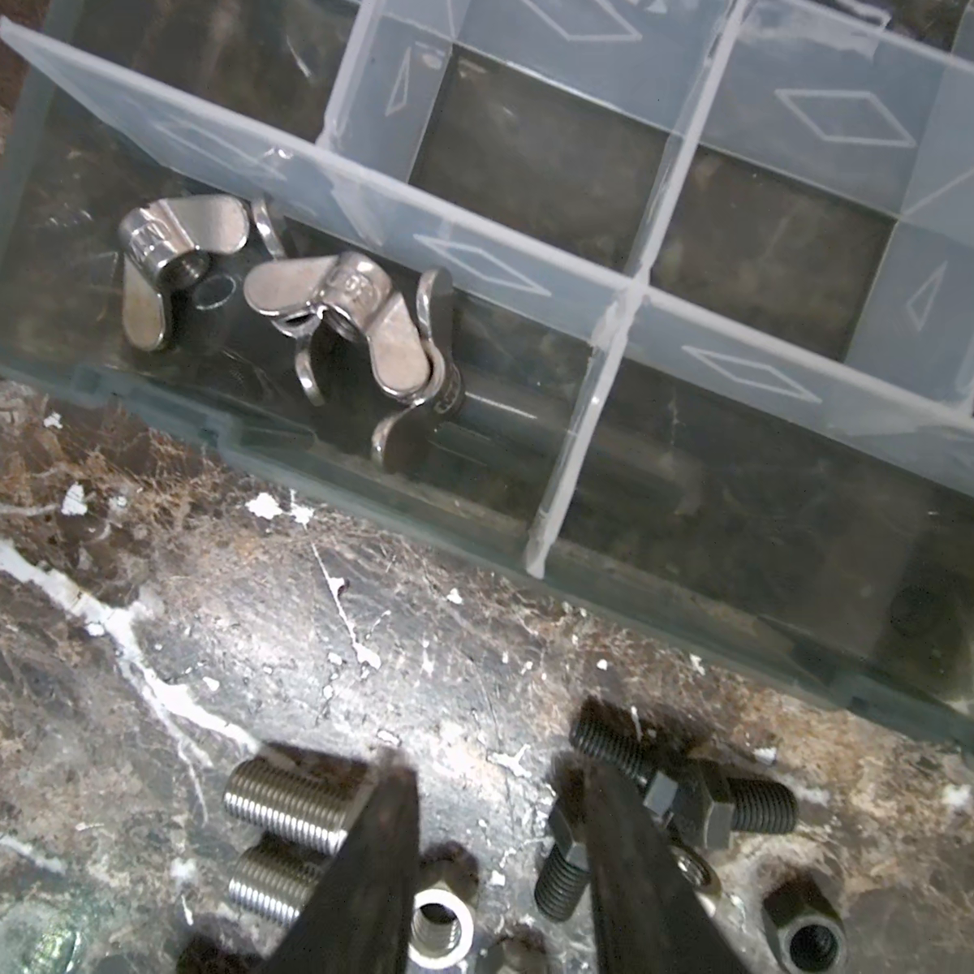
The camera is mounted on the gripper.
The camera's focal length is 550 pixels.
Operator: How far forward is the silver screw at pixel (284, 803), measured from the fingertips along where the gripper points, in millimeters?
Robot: Around 45 millimeters to go.
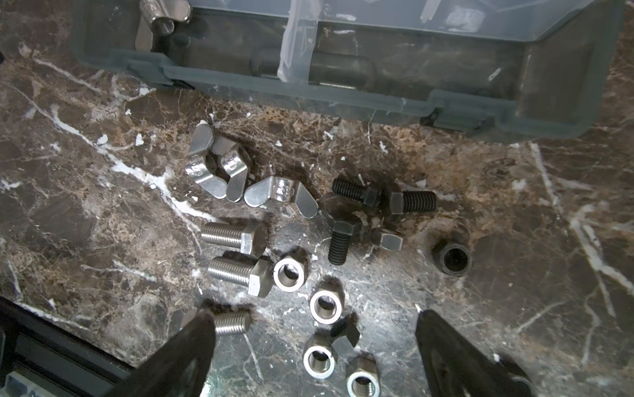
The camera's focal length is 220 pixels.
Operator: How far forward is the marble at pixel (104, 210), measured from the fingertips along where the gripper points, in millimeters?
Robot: Around 115 millimeters to go.
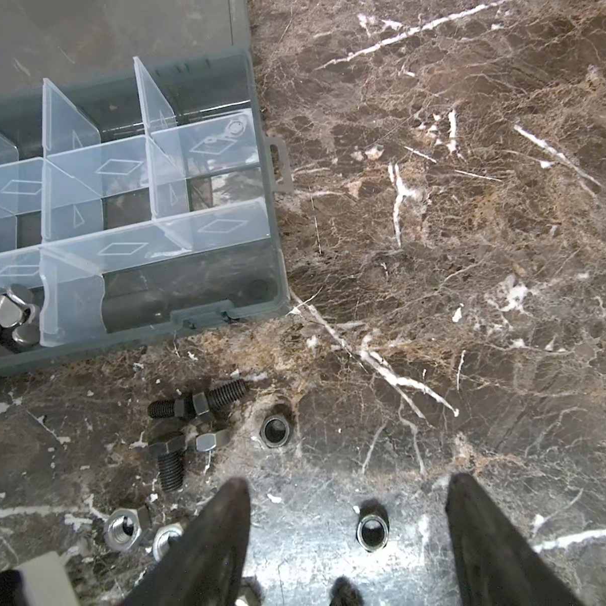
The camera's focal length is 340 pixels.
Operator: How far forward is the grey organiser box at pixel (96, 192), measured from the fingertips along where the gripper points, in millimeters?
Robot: Around 225 millimeters to go.
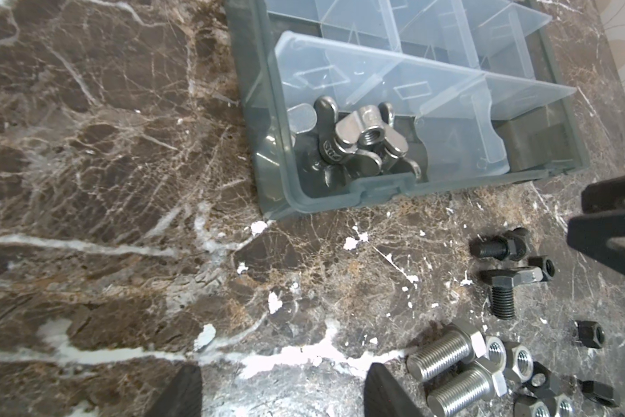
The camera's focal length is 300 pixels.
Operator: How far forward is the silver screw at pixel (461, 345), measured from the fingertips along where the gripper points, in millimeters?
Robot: Around 73 millimeters to go.
